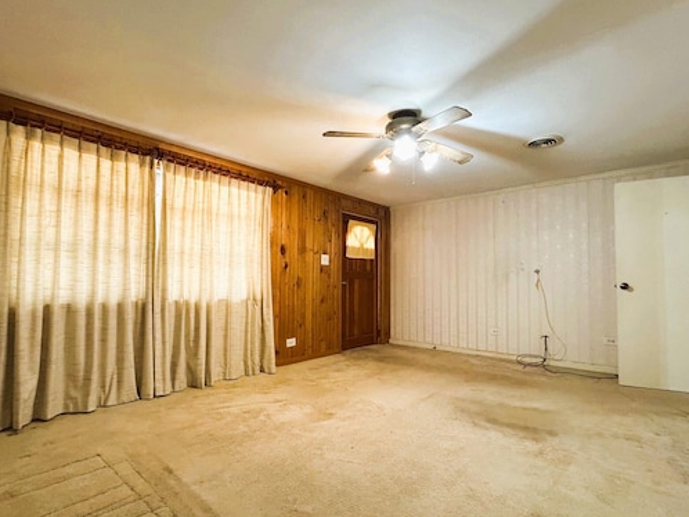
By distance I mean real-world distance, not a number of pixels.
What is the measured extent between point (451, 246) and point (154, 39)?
447cm

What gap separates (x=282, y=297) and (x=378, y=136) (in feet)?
7.94

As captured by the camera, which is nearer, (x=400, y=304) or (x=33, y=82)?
(x=33, y=82)

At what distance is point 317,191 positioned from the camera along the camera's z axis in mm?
4829

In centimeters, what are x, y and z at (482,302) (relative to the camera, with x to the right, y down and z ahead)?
(202, 65, 496)

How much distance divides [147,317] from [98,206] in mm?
1004

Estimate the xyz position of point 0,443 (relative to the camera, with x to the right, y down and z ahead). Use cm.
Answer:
(-218, 118, 214)

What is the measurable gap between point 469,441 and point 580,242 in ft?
10.7

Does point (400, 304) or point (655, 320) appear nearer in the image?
point (655, 320)

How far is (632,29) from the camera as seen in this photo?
5.91 ft

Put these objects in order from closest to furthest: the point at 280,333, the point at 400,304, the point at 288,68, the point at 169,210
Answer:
the point at 288,68 < the point at 169,210 < the point at 280,333 < the point at 400,304

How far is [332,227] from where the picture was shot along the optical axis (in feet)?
16.6

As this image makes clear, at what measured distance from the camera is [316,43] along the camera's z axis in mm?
1950

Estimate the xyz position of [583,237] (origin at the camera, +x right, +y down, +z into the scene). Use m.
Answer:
(2.96, -0.25, 4.21)

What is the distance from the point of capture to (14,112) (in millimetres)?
2551

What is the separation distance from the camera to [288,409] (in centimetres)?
274

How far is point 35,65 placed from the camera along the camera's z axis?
220 centimetres

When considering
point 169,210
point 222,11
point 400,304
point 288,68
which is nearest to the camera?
point 222,11

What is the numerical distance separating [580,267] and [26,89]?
219 inches

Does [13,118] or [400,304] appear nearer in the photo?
[13,118]

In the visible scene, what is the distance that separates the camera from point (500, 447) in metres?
2.09

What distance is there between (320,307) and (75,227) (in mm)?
2862

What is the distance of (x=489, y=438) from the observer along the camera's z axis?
7.26 ft
